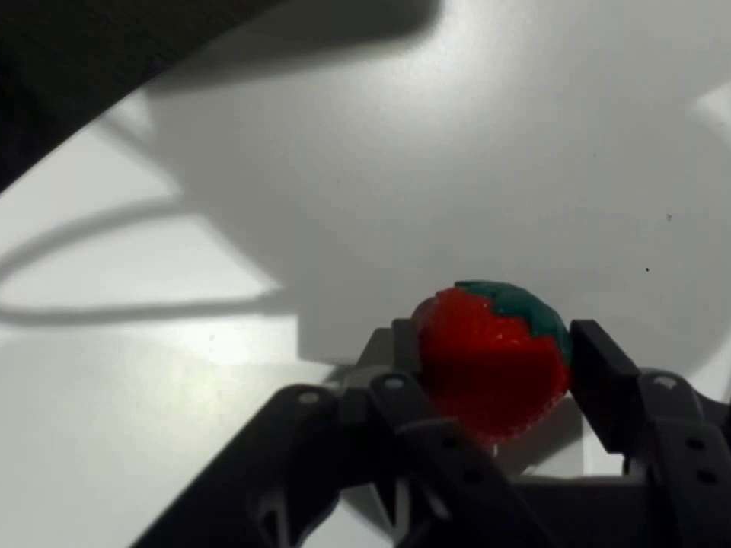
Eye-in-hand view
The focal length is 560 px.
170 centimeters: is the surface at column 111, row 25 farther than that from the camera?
No
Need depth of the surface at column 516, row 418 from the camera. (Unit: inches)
5.7 inches or so.
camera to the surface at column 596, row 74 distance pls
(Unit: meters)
I'd estimate 0.178 meters.
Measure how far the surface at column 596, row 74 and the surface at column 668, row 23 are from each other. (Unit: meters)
Around 0.029 meters.
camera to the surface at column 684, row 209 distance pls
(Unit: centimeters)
Its depth is about 18.6 centimeters.
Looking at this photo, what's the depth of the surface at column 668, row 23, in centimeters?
17.8 centimeters from the camera.
